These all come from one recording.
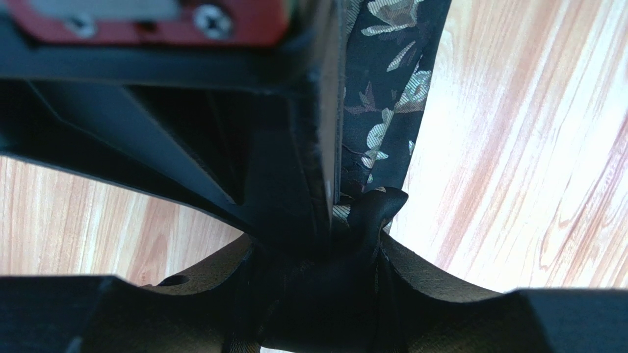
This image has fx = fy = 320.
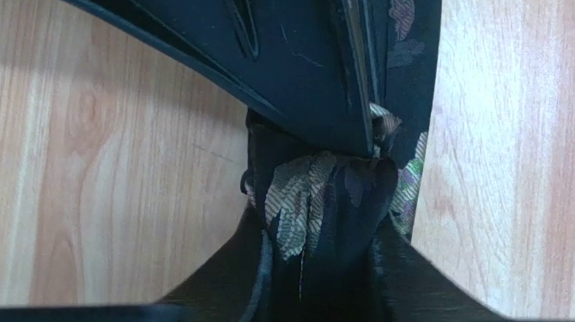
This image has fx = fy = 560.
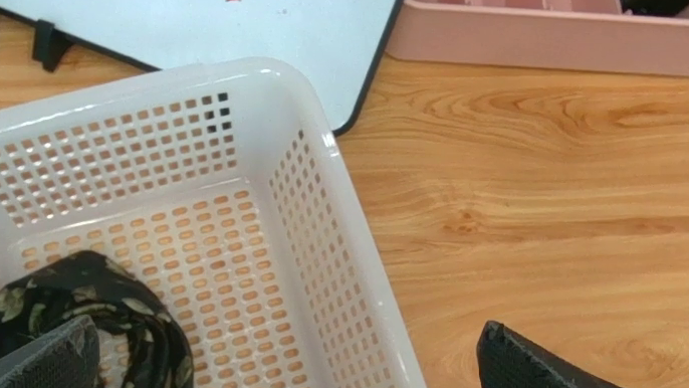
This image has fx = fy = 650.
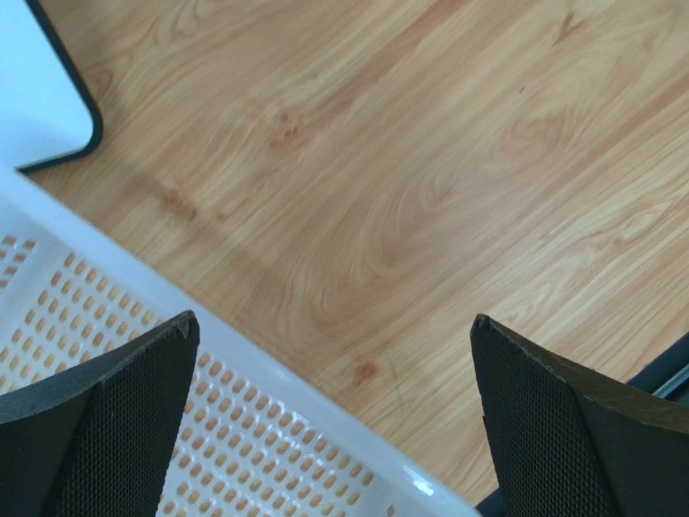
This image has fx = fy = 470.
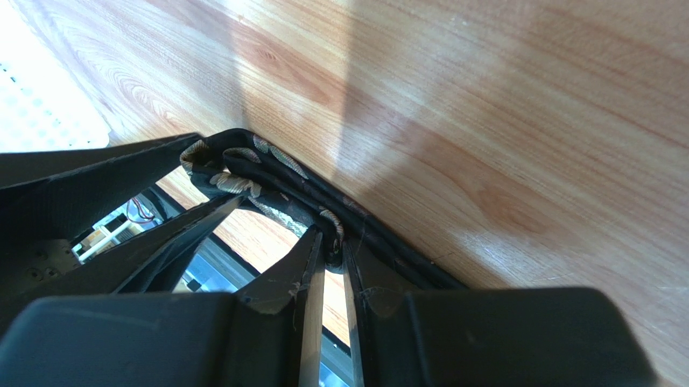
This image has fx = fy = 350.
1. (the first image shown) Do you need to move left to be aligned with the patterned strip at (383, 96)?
no
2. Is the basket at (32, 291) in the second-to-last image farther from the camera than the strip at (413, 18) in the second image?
yes
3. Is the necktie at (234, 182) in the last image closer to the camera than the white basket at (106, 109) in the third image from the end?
yes
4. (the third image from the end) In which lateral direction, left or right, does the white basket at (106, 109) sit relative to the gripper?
left
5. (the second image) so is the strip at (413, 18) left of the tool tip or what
no
